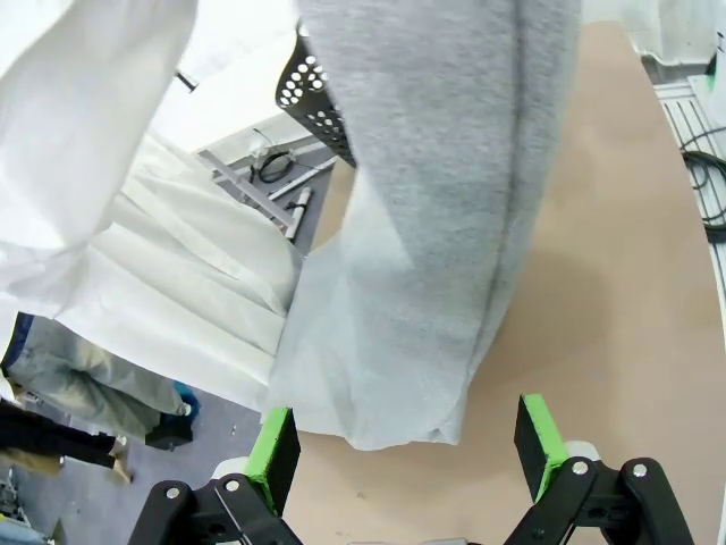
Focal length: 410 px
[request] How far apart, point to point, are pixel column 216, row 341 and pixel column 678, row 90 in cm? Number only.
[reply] 92.9
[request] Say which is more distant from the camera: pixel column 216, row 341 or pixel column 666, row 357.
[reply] pixel column 216, row 341
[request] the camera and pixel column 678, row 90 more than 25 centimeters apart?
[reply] yep
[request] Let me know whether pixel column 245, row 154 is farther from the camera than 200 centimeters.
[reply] yep
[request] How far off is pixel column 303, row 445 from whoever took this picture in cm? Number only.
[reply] 51.3
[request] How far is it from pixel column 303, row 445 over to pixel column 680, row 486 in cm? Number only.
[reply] 45.4
